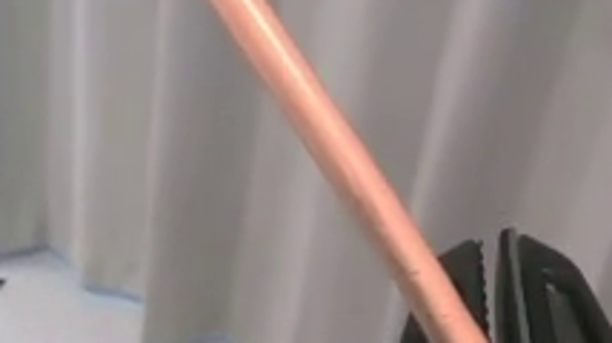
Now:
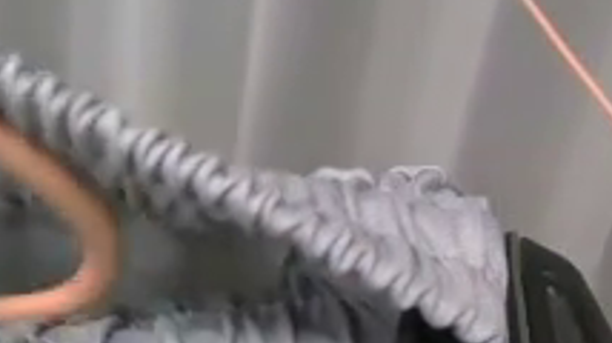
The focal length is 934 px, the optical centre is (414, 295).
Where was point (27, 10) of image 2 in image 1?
[230, 97]
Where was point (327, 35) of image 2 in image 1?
[502, 130]
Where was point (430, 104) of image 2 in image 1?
[592, 196]
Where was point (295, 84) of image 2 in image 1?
[468, 172]
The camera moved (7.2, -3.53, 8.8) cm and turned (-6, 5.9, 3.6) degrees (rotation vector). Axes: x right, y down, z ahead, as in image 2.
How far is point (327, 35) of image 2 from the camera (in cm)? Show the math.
Same point in image 1: (502, 130)
Lens distortion: small
With the camera's turn undone = (502, 130) rotated by (6, -5.9, -3.6) degrees = (393, 25)
Disparity in x = 393 - 327 = 66 px
Pixels from centre = 393 - 414 = -21 px
Depth = (focal length * move right - pixels from centre * move ahead) / disparity = (934 * 7.2 - (-21) * 8.8) / 66 = (6724.8 - (-184.8)) / 66 = 6909.6 / 66 = 104.7 cm
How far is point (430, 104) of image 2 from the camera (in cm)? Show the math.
Same point in image 1: (592, 196)
Lens distortion: small
With the camera's turn undone = (592, 196) rotated by (6, -5.9, -3.6) degrees = (486, 90)
Disparity in x = 486 - 430 = 56 px
Pixels from centre = 486 - 414 = 72 px
Depth = (focal length * move right - pixels from centre * move ahead) / disparity = (934 * 7.2 - 72 * 8.8) / 56 = (6724.8 - 633.6) / 56 = 6091.2 / 56 = 108.8 cm
